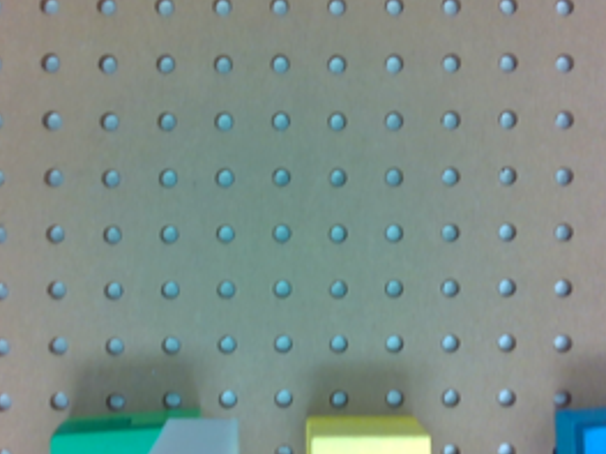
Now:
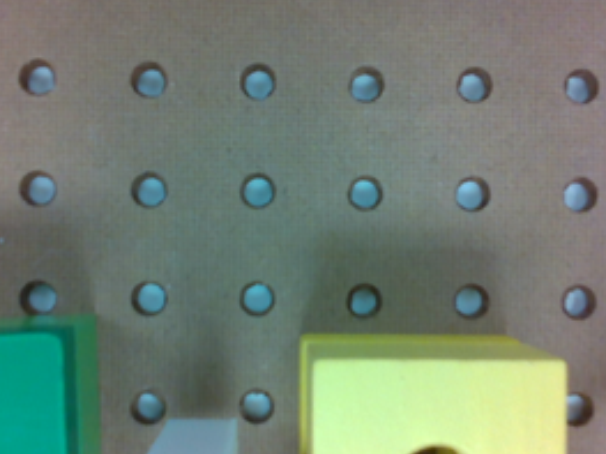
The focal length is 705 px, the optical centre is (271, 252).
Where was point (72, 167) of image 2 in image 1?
[188, 333]
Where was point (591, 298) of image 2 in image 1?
[457, 396]
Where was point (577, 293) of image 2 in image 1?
[450, 393]
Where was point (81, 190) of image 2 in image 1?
[193, 344]
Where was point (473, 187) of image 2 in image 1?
[395, 339]
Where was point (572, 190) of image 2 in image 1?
[447, 339]
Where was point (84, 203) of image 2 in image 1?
[194, 351]
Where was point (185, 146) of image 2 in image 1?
[245, 321]
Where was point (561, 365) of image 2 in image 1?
[428, 437]
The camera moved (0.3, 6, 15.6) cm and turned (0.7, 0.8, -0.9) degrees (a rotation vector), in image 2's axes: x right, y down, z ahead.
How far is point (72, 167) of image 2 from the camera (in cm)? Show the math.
In image 1: (188, 333)
Lens distortion: small
Without the rotation = (188, 333) rotated by (-0.7, -0.8, 0.9) degrees = (177, 340)
Parallax in y = 340 - 167 = 173 px
Pixels from centre = 340 - 252 = 88 px
Depth = (focal length * move down - pixels from centre * move ahead) / parallax = (705 * 6 - 88 * 15.6) / 173 = (4230 - 1372.8) / 173 = 2857.2 / 173 = 16.5 cm
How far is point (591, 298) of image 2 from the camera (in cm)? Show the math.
In image 1: (457, 396)
Lens distortion: small
Without the rotation = (457, 396) rotated by (-0.7, -0.8, 0.9) degrees = (445, 407)
Parallax in x = 445 - 591 = -146 px
Pixels from centre = 445 - 271 = 174 px
Depth = (focal length * move right - pixels from centre * move ahead) / parallax = (705 * 0.3 - 174 * 15.6) / (-146) = (211.5 - 2714.4) / (-146) = -2502.9 / (-146) = 17.1 cm
